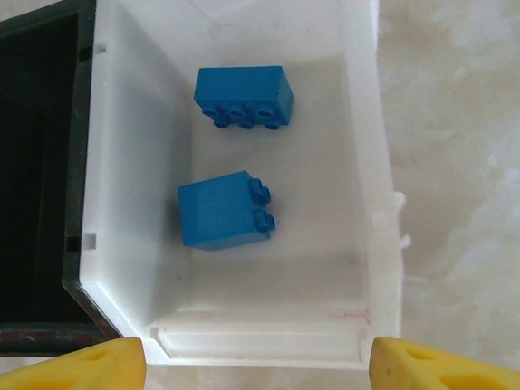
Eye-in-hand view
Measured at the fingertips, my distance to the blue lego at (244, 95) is 5.4 inches.
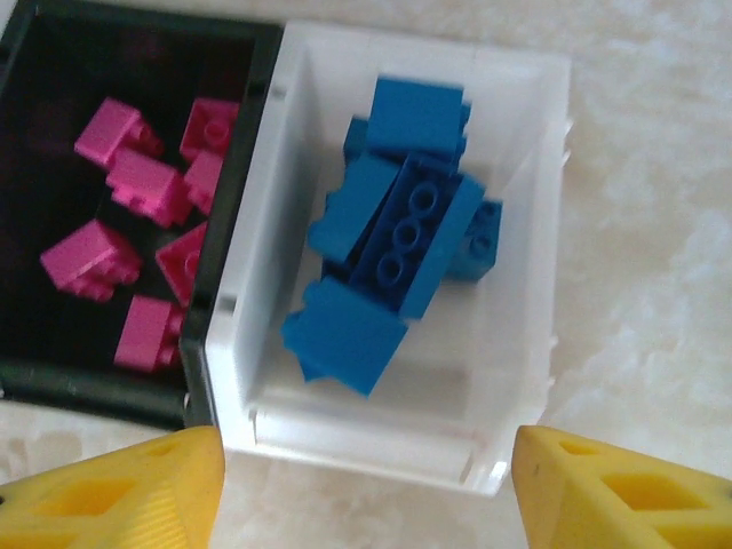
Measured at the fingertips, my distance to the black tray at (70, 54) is 9.3 inches.
